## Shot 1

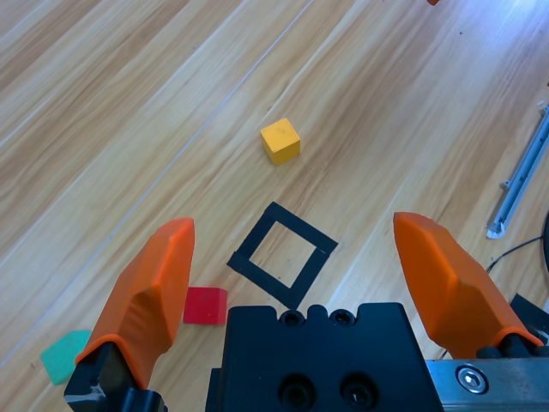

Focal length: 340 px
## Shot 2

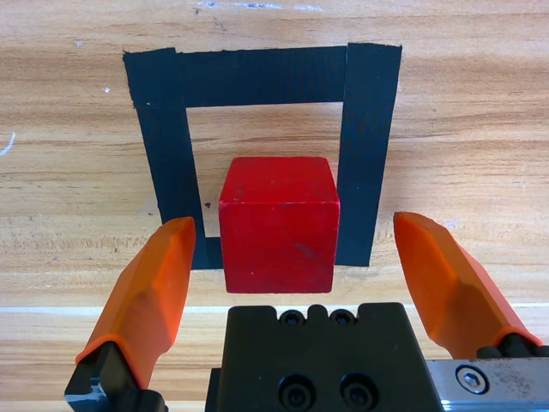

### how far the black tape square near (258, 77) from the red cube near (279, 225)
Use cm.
5.9

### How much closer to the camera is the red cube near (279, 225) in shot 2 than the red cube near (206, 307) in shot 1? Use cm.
26.4

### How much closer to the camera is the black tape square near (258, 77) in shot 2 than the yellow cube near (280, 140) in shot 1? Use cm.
31.0

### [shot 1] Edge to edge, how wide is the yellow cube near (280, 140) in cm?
4.7

